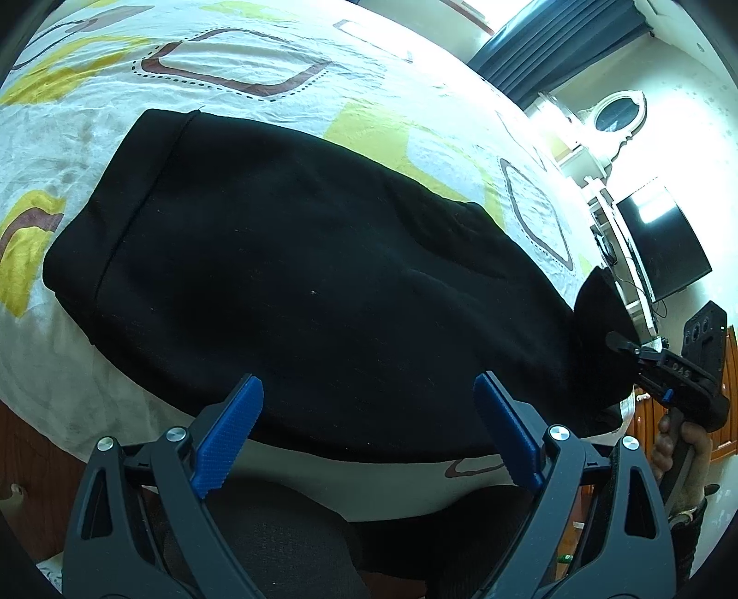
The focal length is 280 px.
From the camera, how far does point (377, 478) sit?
17.5 cm

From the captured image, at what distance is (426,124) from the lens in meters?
0.359

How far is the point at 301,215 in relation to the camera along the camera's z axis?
0.510 ft

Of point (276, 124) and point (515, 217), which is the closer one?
point (276, 124)

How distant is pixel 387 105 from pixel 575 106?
331.2 cm

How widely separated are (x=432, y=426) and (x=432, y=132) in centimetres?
38.1

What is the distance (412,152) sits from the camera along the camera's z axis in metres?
0.293

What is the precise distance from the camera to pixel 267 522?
103 mm

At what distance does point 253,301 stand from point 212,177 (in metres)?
0.078

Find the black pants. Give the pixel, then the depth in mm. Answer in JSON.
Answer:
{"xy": [300, 277], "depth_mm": 143}

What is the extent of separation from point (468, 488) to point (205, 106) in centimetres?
44.5

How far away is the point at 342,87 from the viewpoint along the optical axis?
0.293 m

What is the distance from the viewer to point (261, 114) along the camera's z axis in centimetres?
20.4

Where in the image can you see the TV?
[660, 244]

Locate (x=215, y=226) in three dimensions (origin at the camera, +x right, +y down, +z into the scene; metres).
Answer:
(-0.078, -0.037, 0.128)

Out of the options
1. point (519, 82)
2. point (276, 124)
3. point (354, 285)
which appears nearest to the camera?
point (354, 285)

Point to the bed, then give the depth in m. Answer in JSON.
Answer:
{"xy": [277, 60], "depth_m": 0.259}

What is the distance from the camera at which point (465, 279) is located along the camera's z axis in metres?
0.226

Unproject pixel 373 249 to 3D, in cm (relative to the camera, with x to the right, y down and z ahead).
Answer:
(0.3, -3.1, 17.7)

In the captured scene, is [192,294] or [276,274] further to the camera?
[276,274]
